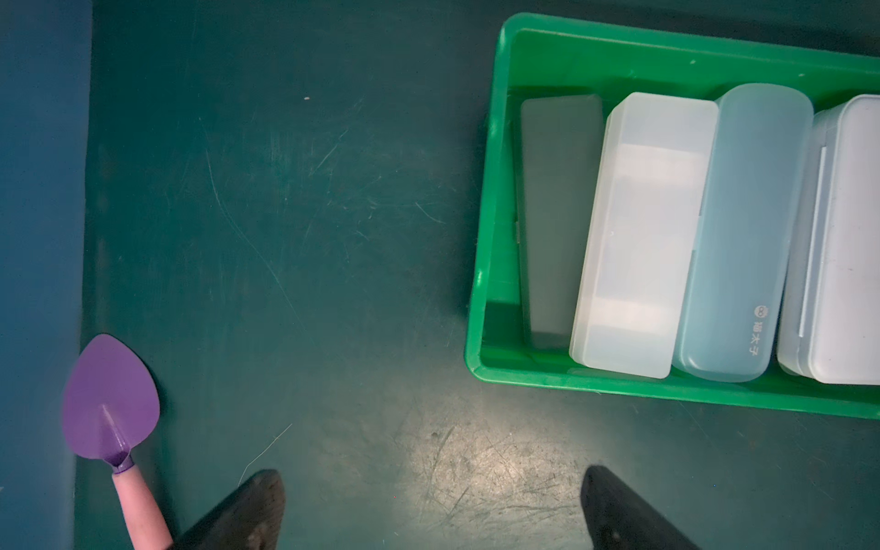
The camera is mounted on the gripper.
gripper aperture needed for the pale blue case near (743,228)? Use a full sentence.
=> Side to side, the width of the pale blue case near (743,228) is about 2.9 inches.
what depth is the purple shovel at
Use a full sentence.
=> The distance between the lens and the purple shovel is 10.8 inches.
